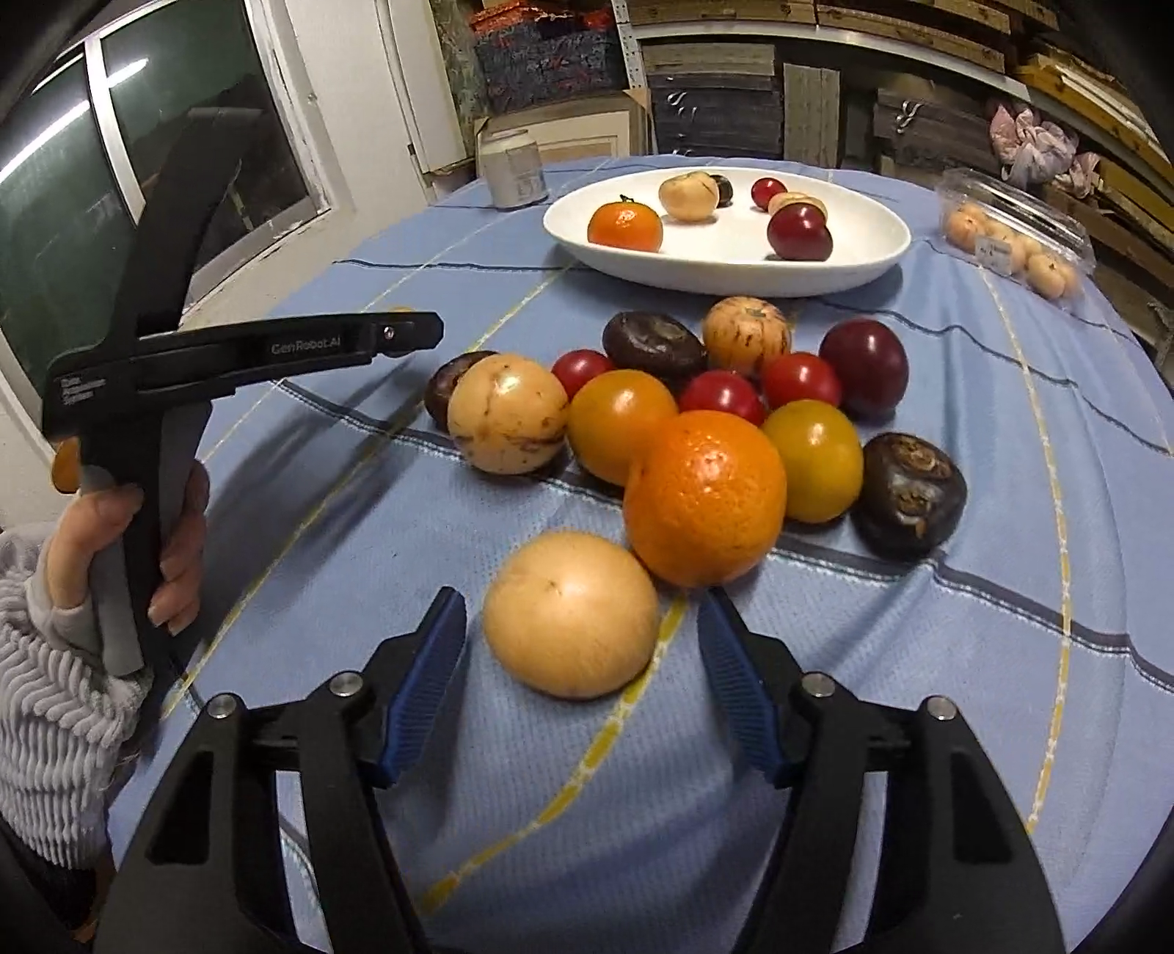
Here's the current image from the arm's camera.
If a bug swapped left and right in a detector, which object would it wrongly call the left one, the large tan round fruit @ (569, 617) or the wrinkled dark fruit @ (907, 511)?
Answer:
The wrinkled dark fruit.
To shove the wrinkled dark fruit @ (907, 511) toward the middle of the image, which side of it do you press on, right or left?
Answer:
Right.
